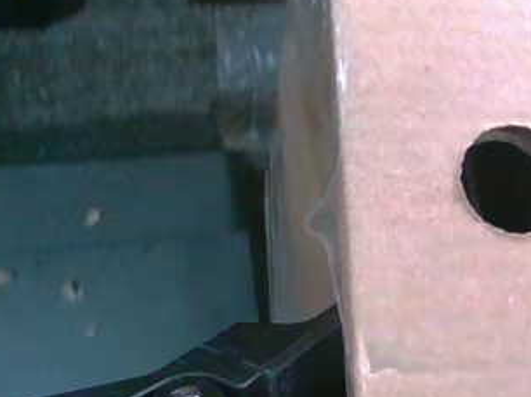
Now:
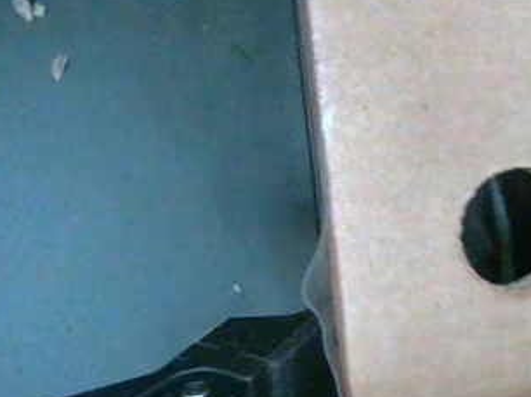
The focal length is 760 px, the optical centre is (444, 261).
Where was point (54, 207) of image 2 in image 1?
out of view
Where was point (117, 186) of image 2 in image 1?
out of view
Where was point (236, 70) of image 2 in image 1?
[211, 328]
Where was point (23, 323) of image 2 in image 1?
out of view
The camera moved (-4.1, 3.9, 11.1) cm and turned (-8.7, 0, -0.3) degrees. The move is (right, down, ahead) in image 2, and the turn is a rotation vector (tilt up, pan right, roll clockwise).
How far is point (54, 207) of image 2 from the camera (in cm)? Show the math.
Same point in image 1: out of view, so can't triangulate
Depth ≈ 23.6 cm
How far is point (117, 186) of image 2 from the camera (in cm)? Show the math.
Same point in image 1: out of view, so can't triangulate
Depth ≈ 24.0 cm
